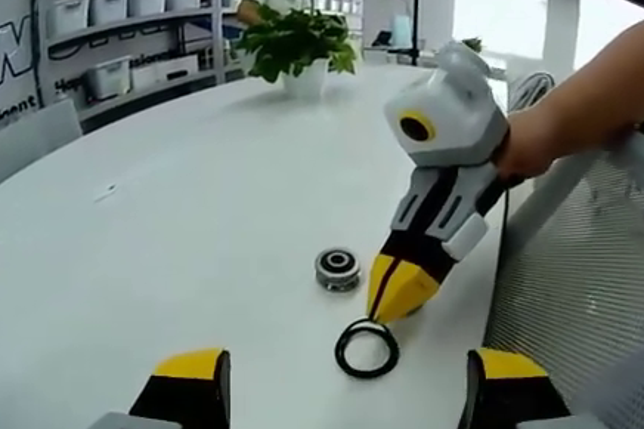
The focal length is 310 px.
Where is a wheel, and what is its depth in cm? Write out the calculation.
Pixel: (336, 269)
Opposite edges: (315, 270), (359, 270)
Size in the image = 359 - 315 = 44 px
Actual size ≈ 4.0 cm
Distance from the camera = focal length × actual size / size in the image = 310 × 4.0 / 44 = 28.2 cm
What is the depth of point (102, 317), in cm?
21.5
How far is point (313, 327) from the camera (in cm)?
24.3
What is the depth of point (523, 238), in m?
0.342
